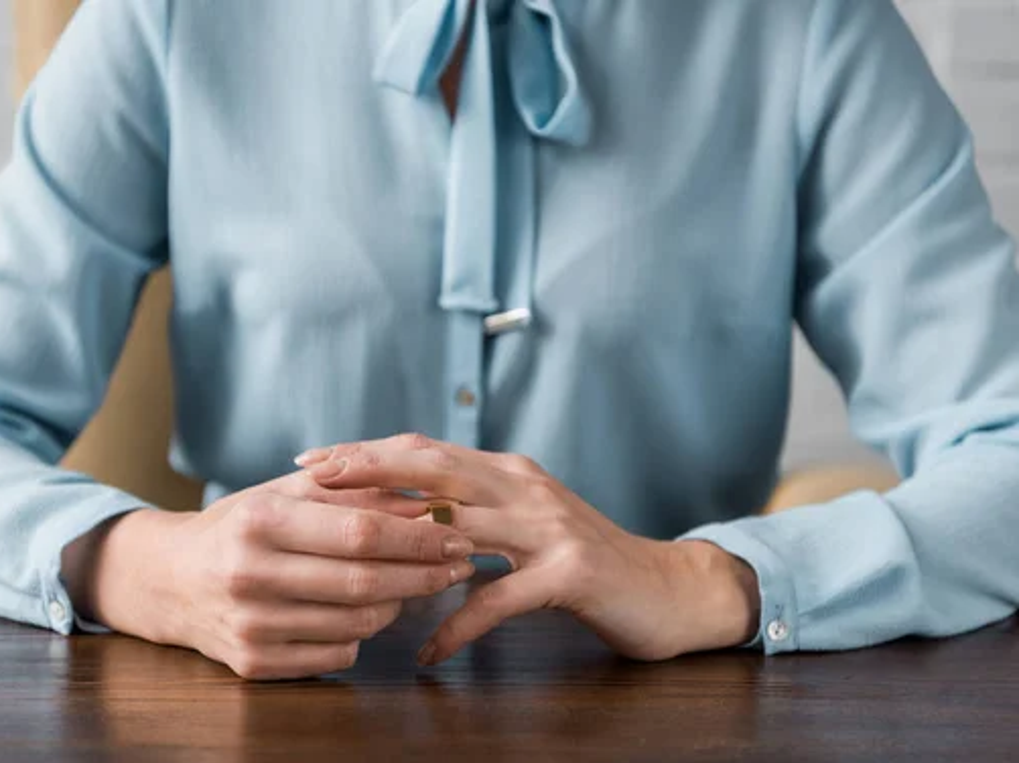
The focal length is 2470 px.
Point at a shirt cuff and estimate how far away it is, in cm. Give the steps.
Location: (68, 536)
Edge pixels: (47, 623), (106, 488)
Apparent size = sqrt((106 - 47)^2 + (623 - 488)^2) = 147 px
Real size: about 6.8 cm
Distance = focal length * real size / apparent size = 2470 * 6.8 / 147 = 114.3 cm
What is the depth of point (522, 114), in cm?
127.9
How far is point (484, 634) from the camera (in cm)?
105.2
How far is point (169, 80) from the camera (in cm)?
130.6
